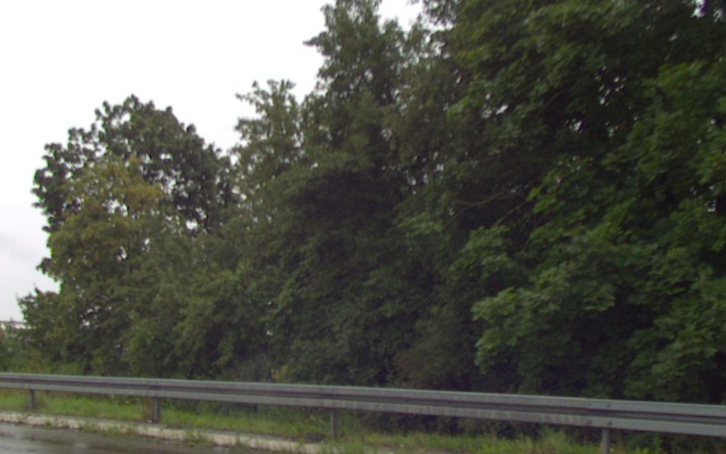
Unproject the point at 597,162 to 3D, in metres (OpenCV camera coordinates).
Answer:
(3.63, -0.94, 14.54)

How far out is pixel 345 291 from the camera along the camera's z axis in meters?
19.2

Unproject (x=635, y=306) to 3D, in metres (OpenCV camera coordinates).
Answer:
(3.79, 1.13, 12.80)

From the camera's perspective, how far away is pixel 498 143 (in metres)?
15.4

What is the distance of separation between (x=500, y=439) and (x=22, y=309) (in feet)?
87.0

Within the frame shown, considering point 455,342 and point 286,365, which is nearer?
point 455,342

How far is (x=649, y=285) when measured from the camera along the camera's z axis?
40.1ft

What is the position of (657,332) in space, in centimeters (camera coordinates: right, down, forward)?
(392, 142, 1226)

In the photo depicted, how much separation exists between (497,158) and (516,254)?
309cm

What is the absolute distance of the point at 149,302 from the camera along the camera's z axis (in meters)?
23.4

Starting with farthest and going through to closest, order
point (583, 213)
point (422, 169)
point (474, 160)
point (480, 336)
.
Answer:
point (422, 169) → point (474, 160) → point (480, 336) → point (583, 213)

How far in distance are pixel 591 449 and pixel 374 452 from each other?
251cm

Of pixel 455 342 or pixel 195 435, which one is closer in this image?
pixel 195 435

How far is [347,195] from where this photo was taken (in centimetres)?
1765

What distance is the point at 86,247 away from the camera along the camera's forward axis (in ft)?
85.0

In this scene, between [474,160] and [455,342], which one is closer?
[455,342]

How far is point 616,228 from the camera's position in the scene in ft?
42.7

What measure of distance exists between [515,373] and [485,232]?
253cm

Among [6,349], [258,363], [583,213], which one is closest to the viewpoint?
[583,213]

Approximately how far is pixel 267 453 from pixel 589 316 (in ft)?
16.4

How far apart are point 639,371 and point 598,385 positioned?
2.61 ft

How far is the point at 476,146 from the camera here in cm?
1650

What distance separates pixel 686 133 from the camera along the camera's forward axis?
40.0 ft
